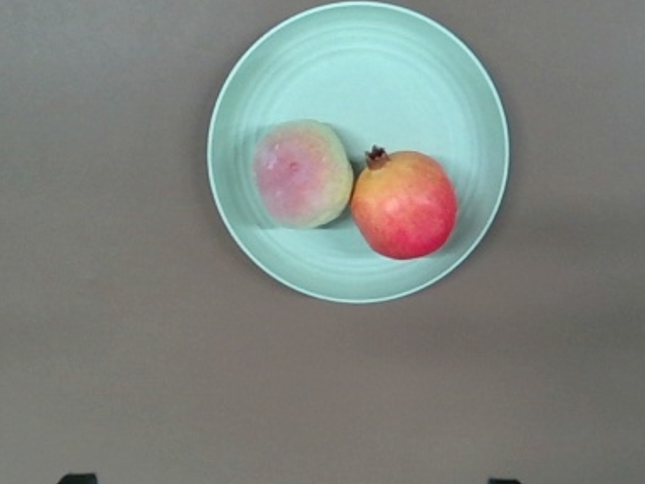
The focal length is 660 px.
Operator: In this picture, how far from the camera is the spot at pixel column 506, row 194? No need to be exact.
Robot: Looks like 52 centimetres.
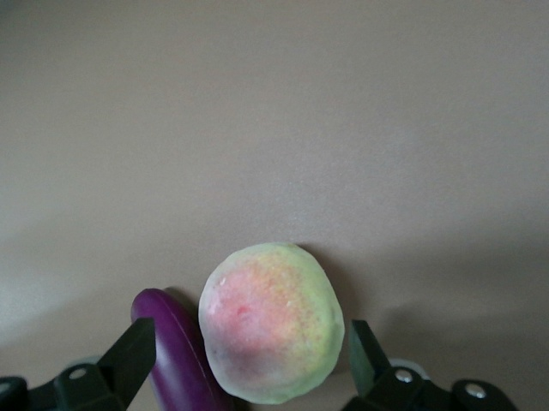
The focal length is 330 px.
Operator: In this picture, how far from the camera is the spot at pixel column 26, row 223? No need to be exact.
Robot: Looks like 29 centimetres.
